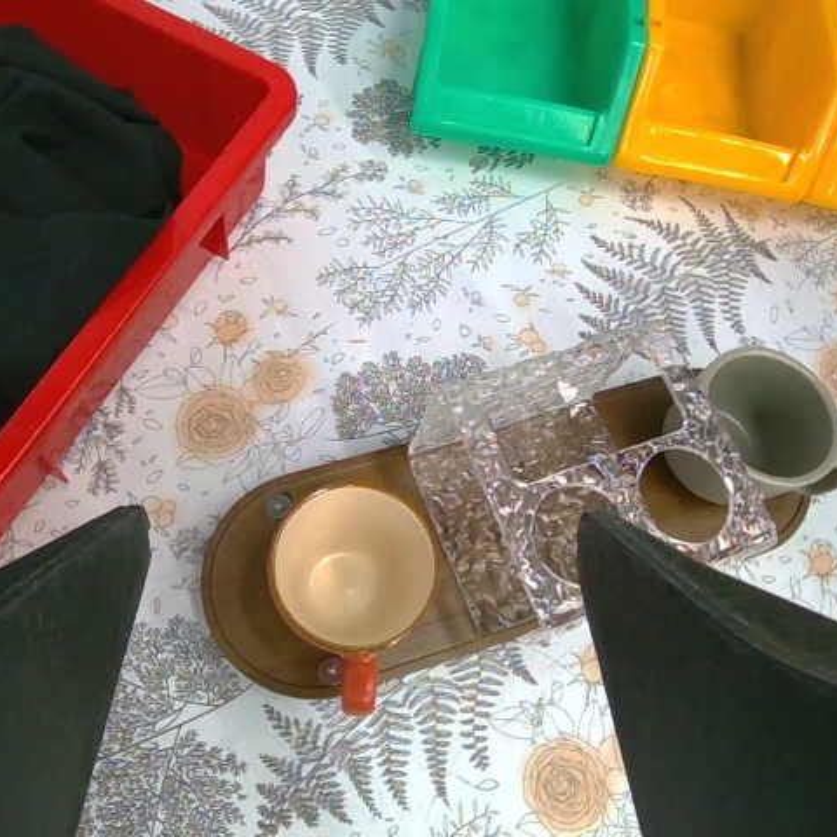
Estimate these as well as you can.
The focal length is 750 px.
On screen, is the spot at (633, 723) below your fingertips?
Yes.
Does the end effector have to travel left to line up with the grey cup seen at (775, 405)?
no
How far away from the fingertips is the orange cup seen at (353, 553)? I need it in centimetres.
I estimate 13.9 centimeters.
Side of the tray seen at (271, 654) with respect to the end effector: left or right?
Left, no doubt.
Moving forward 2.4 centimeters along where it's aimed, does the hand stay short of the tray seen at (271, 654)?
yes
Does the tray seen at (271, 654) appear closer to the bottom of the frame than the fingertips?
Yes.
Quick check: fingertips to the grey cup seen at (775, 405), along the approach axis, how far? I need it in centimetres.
Still 15.4 centimeters.
